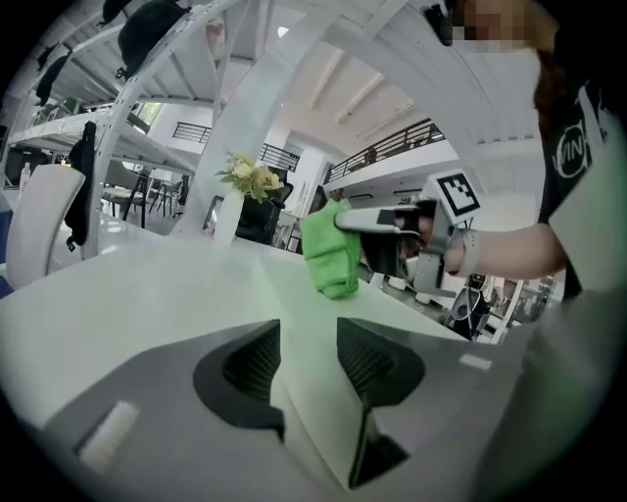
- What is the depth value of the point at (331, 162)?
- roughly 5.6 meters
- Report the depth value at the point at (316, 194).
- roughly 2.8 meters
- Give an estimate of the distance between the point at (400, 147) and the point at (213, 204).
- roughly 4.3 meters
- Which one's nearer, the point at (401, 167) or the point at (197, 149)?
- the point at (401, 167)
- The point at (213, 204) is how far from the camera?
- roughly 0.6 meters
